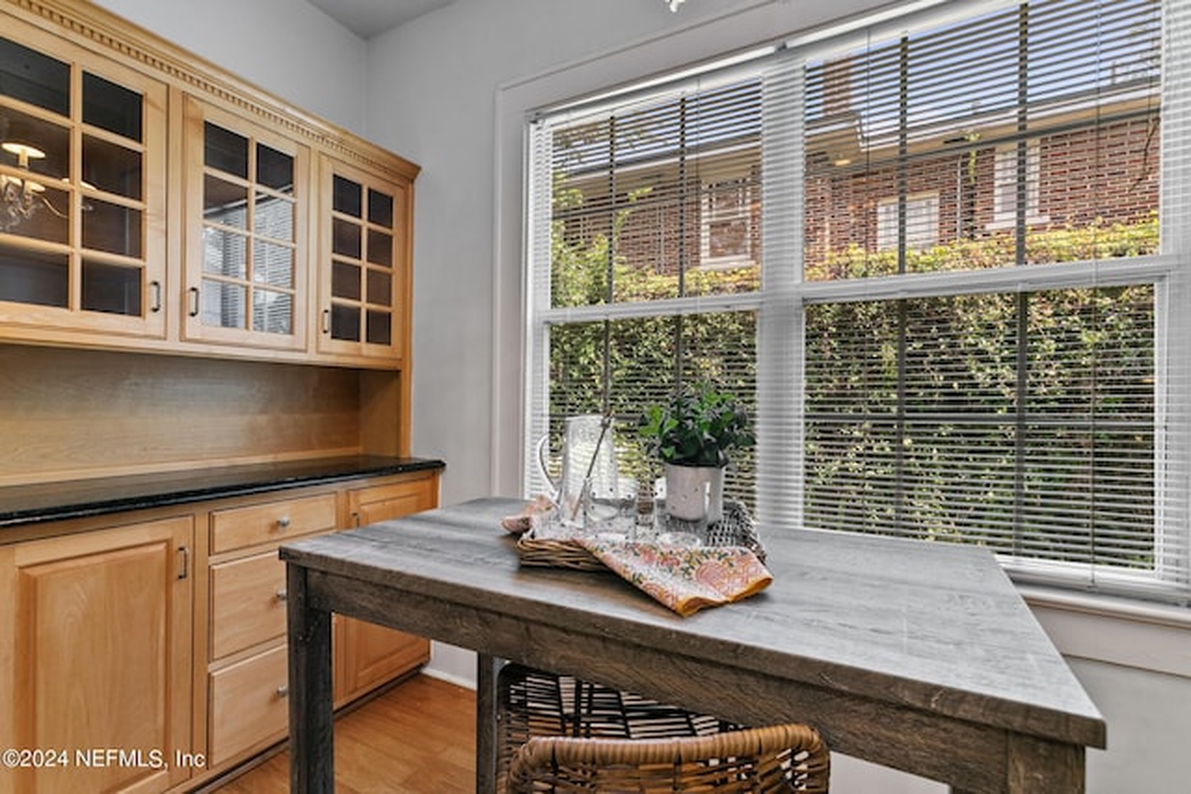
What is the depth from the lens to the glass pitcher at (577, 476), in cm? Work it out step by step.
Edges: (576, 415), (576, 526)
Real span parallel to the image plane ≈ 23.2 cm
Span in pixels = 526 − 415 = 111 px
Focal length ≈ 600 px
Depth = focal length × real span ÷ span in pixels = 600 × 23.2 ÷ 111 = 125.4 cm
